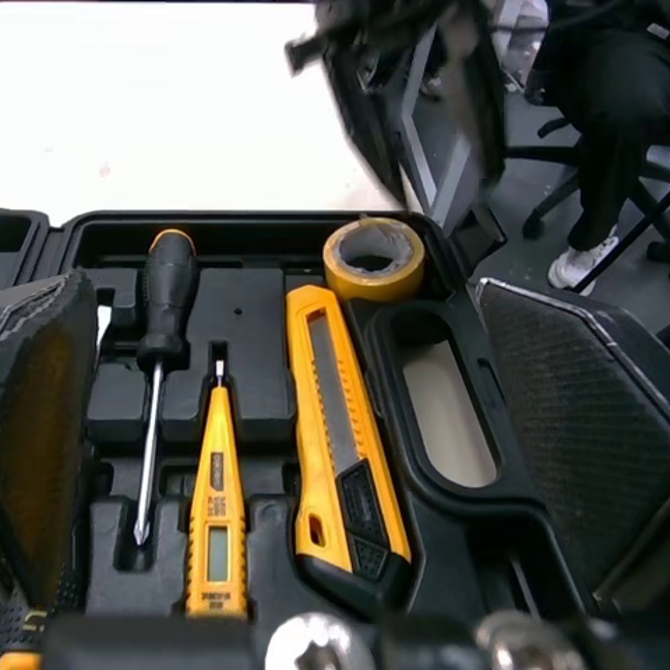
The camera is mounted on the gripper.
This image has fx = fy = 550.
Q: Set the gripper width for the tape roll: how wide is it?
A: About 4.4 cm.
Q: Find the distance between the screwdriver at 169,272 and the camera.
A: Its depth is about 24.8 cm.
